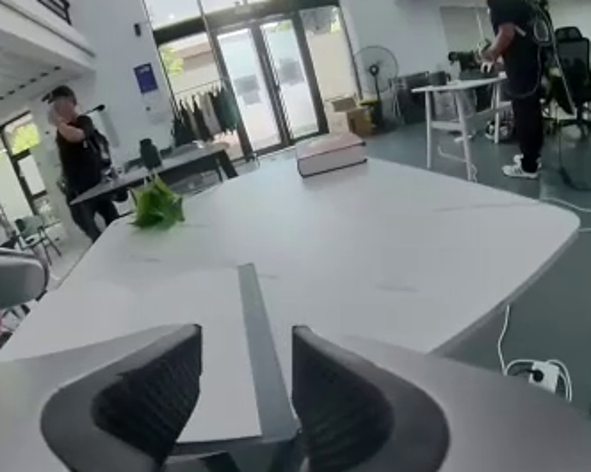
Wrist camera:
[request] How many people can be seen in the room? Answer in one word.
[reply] Two
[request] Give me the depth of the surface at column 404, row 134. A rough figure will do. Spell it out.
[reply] Three hundred ninety-one centimetres
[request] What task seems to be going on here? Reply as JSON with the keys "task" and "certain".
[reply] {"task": "unclear; the open gripper is over or near a white table with objects on it", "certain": false}
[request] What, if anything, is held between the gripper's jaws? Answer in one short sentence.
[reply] The gripper doesn't appear to be holding anything.
